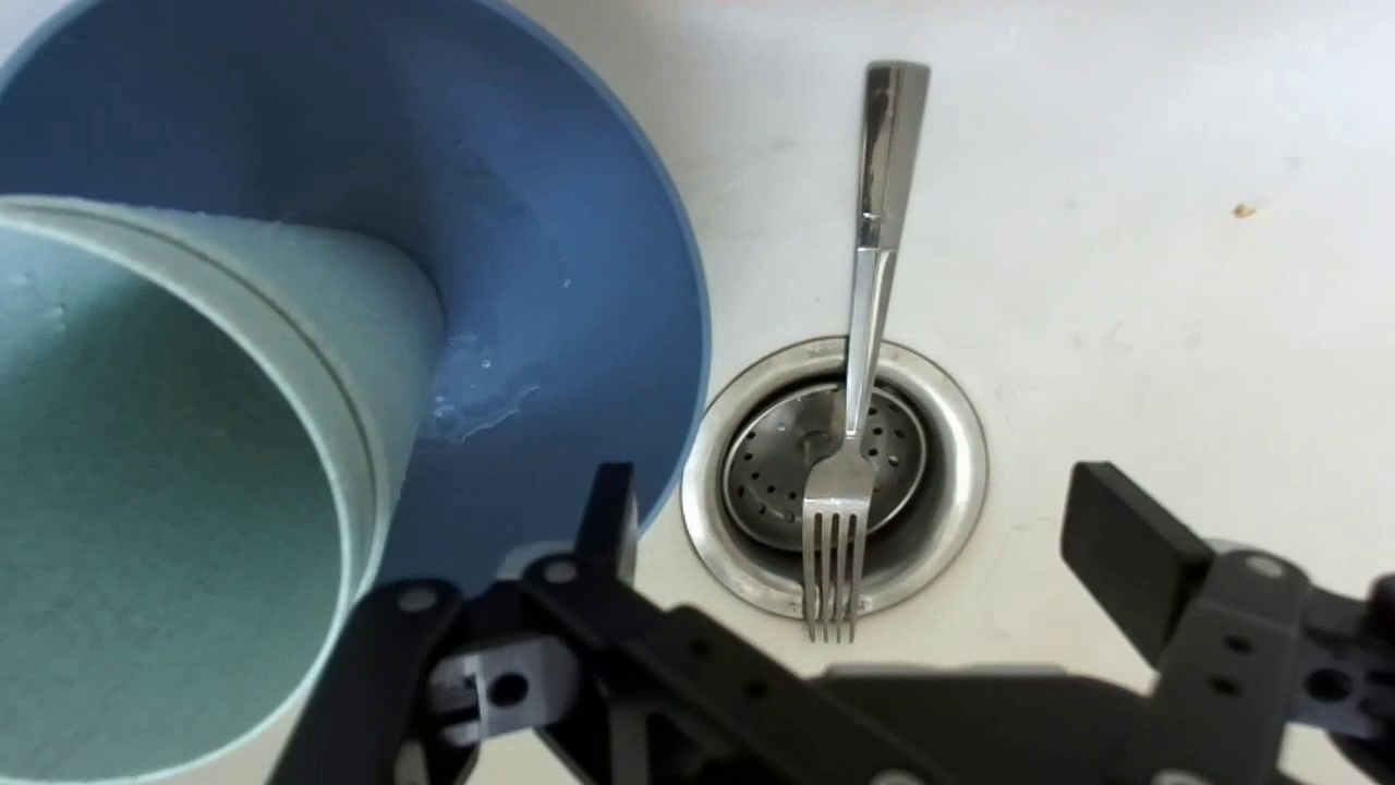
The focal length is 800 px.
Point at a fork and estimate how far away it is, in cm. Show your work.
Location: (840, 486)
Opposite edges: (821, 627), (896, 61)
Apparent size = sqrt((896 - 821)^2 + (627 - 61)^2) = 571 px
Real size ≈ 21.3 cm
Distance = focal length * real size / apparent size = 800 * 21.3 / 571 = 29.8 cm
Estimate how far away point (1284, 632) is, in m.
0.093
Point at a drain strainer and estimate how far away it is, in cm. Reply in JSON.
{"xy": [787, 439], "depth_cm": 30.3}
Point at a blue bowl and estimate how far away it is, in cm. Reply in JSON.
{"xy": [399, 121], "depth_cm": 24.4}
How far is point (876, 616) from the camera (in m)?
0.325
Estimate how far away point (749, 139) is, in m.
0.255
